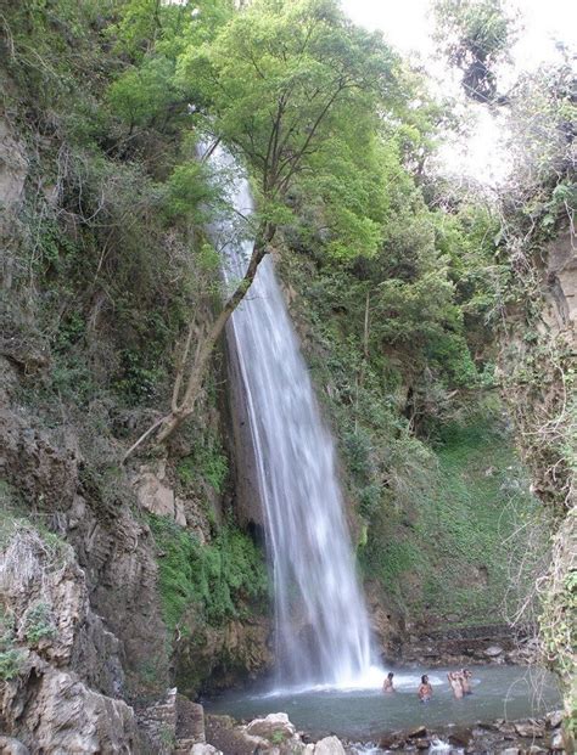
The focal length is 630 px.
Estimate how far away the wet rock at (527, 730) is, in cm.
765.6
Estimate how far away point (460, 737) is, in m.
7.680
